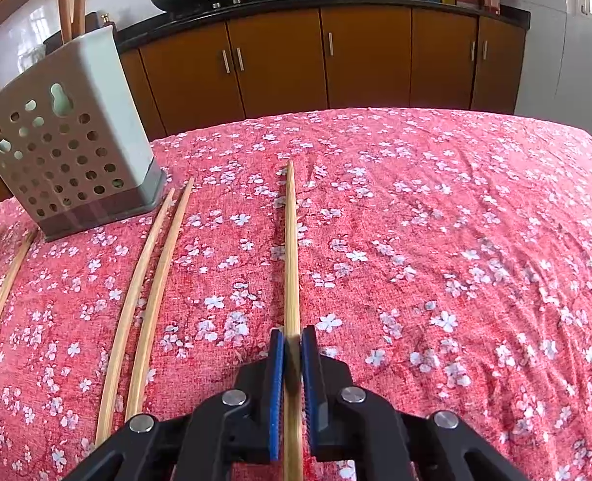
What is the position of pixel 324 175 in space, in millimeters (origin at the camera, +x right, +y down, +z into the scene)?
(21, -48, 221)

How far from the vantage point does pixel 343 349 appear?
126 millimetres

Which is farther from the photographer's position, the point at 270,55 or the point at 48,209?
the point at 270,55

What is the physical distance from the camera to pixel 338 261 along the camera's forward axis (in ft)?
0.53

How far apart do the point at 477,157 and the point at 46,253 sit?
0.40m

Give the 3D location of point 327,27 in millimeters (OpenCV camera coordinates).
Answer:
(135, -907, 1040)

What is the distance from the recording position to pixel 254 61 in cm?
111.1

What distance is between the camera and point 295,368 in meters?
0.12

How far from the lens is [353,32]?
1060 mm

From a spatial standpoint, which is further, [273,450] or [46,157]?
[46,157]

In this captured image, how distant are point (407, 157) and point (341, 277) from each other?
5.47 inches

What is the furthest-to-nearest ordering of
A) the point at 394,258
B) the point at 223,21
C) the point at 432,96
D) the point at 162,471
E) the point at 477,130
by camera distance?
the point at 432,96 > the point at 223,21 > the point at 477,130 > the point at 394,258 > the point at 162,471

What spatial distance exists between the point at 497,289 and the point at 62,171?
0.980 feet

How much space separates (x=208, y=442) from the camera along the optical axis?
57 mm

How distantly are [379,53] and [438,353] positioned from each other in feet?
4.60

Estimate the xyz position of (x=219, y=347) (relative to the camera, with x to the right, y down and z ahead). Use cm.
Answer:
(-3.6, 5.0, 13.2)

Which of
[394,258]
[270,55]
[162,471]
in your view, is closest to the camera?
[162,471]

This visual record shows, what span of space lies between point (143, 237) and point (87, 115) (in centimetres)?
9.7

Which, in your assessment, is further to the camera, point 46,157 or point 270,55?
point 270,55

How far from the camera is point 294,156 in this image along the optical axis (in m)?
0.25

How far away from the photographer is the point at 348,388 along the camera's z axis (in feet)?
0.25

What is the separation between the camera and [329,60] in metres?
1.15

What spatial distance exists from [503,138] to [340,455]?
0.34m
